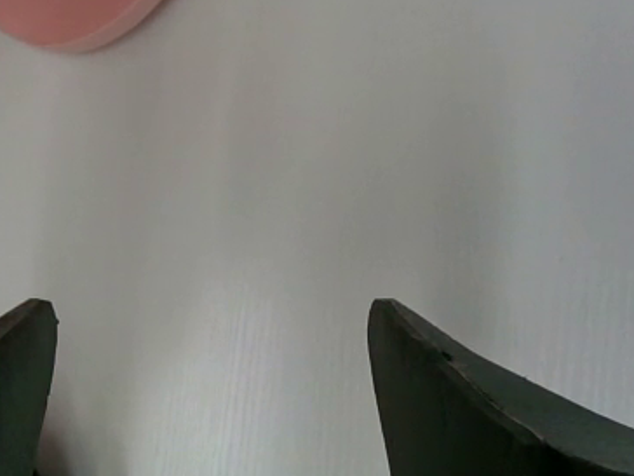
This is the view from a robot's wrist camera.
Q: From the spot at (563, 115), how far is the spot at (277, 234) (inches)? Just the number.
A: 5.6
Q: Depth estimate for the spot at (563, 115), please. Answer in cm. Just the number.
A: 30.8
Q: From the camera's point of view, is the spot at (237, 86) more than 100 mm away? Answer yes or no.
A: yes
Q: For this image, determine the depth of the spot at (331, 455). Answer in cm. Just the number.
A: 33.2
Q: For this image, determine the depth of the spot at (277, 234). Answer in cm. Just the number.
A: 35.2
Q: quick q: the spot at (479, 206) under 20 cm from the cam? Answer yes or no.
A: no
